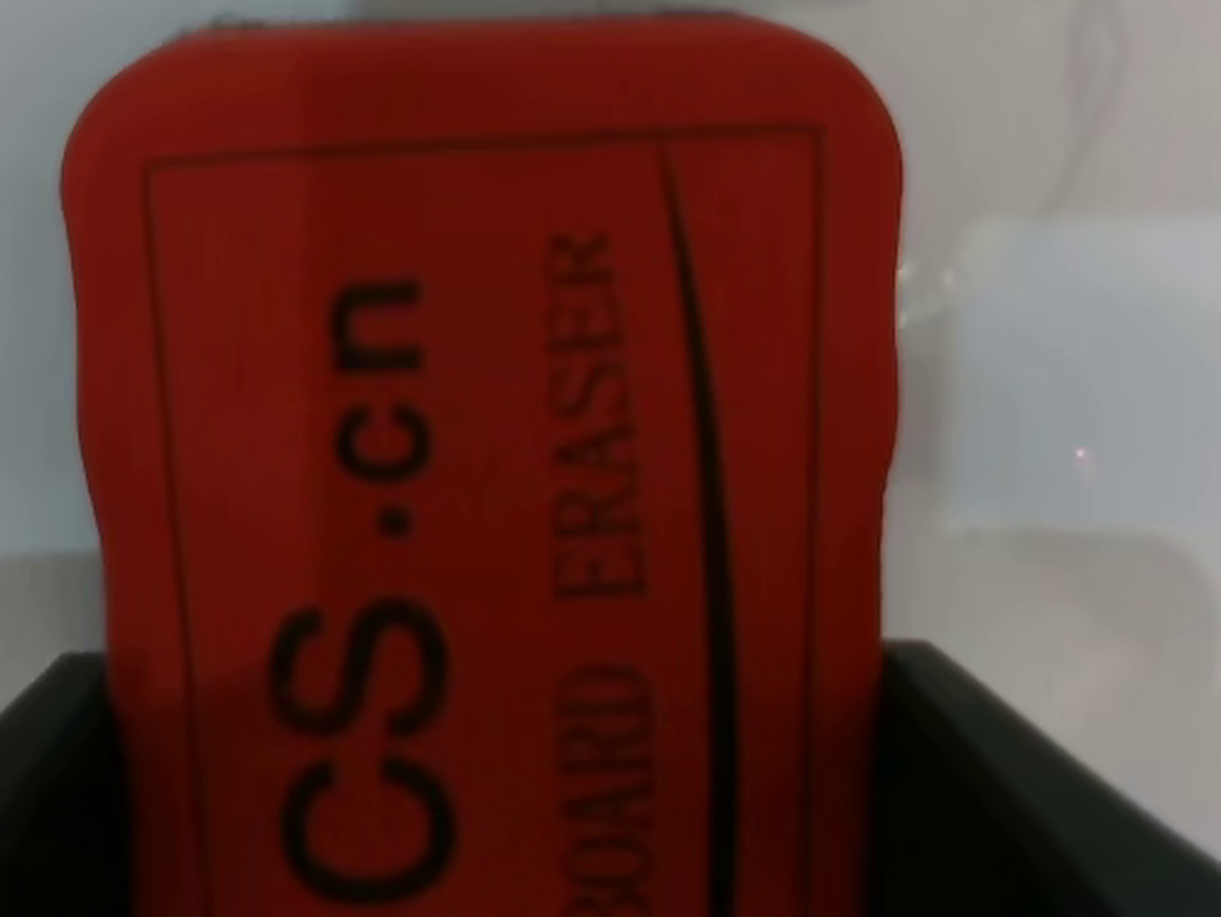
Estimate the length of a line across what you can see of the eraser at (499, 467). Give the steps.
Real span ≈ 5.7 cm
Edge pixels: (87, 467), (888, 467)
Span in the image = 888 - 87 = 801 px
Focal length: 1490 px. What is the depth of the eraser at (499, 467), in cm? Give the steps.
Depth = focal length × real span / span in the image = 1490 × 5.7 / 801 = 10.6 cm
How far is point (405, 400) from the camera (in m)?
0.105
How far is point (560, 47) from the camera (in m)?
0.102
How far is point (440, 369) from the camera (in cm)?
10.5
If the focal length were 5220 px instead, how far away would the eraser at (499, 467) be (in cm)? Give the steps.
Depth = focal length × real span / span in the image = 5220 × 5.7 / 801 = 37.1 cm
